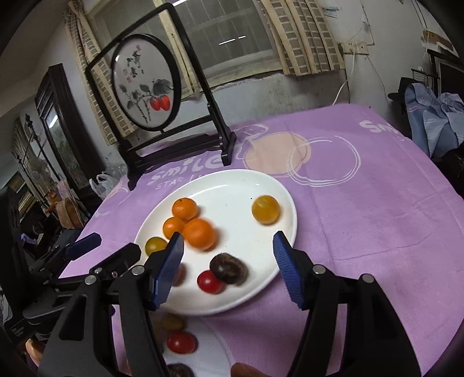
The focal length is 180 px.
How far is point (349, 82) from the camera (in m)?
0.72
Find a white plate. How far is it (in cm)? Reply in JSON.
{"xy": [224, 195], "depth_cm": 31.8}
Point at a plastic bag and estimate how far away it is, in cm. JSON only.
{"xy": [107, 182], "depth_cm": 103.3}
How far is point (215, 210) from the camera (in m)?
0.30
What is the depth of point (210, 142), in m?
0.47
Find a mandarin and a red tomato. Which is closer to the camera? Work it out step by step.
Mandarin: pixel (184, 207), depth ≈ 28.4 cm
Red tomato: pixel (208, 283), depth ≈ 17.3 cm
Depths: 17.3 < 28.4
Closer: red tomato
